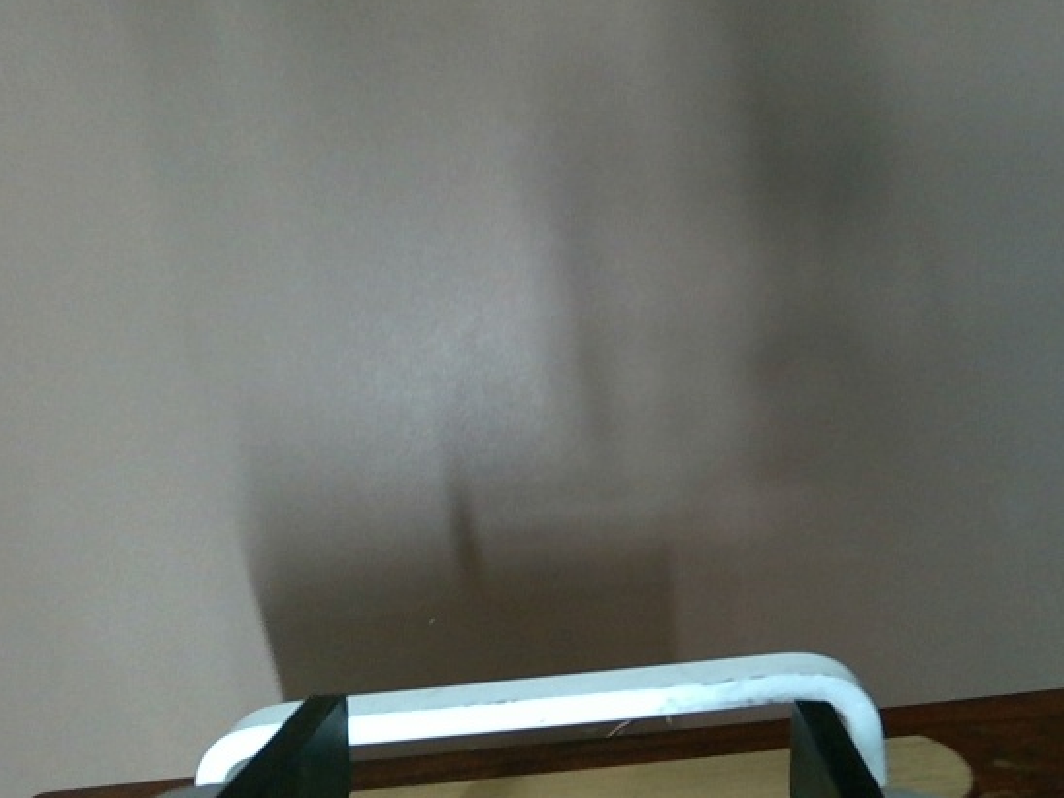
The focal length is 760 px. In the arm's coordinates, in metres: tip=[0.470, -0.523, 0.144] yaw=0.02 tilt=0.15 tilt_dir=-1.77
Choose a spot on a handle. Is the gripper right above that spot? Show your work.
Handle: pixel (556, 701)
Spot straight below the gripper: (572, 718)
Gap right in the picture ≈ -0.003 m
Gap up in the picture ≈ 0.005 m
Picture right, in the arm's axes = (cos(yaw), sin(yaw)) = (cos(0.02), sin(0.02)) = (1.000, 0.020)
Picture up, in the arm's axes = (-sin(yaw), cos(yaw)) = (-0.020, 1.000)
Move = gap right × picture right + gap up × picture up = -0.003 × (1.000, 0.020) + 0.005 × (-0.020, 1.000) = (-0.003, 0.005) m
Goal = tip + move = (0.470, -0.523) + (-0.003, 0.005) = (0.467, -0.518) m
Distance to move = √((-0.003)² + 0.005²) = 0.006 m
Lined up (within 0.02 m)? 0.006 < 0.02, so yes
